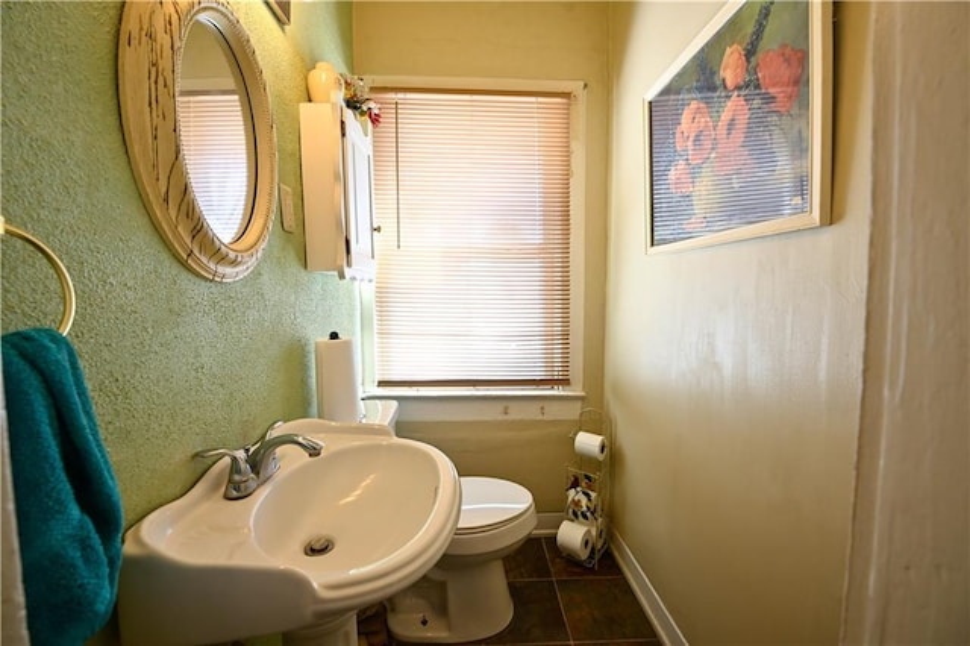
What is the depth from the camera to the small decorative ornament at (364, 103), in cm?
154.2
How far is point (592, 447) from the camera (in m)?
1.887
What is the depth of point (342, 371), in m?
1.332
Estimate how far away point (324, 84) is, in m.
1.333
